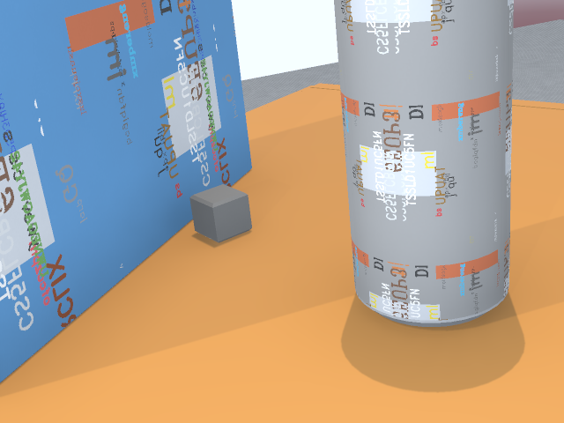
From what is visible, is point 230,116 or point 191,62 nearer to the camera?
point 191,62

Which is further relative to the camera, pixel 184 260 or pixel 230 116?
pixel 230 116

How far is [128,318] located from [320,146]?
0.193 metres

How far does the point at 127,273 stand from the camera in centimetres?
30.7

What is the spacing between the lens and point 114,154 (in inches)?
11.58

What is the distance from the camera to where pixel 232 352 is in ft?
0.814

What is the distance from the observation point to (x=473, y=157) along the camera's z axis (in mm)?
225

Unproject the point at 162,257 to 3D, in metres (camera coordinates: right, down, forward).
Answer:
(-0.050, 0.019, 0.320)

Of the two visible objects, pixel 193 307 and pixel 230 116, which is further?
pixel 230 116

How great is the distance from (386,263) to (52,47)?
0.133 meters

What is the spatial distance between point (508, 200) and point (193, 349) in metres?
0.113

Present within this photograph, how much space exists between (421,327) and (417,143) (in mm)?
65

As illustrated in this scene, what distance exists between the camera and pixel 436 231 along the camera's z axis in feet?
0.762

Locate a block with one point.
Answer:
(220,212)

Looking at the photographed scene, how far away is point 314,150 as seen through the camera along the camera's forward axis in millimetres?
431

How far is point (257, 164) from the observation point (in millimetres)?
418

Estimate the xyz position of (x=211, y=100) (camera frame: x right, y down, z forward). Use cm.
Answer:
(-3.3, -5.3, 36.4)

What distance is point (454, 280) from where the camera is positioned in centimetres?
23.9
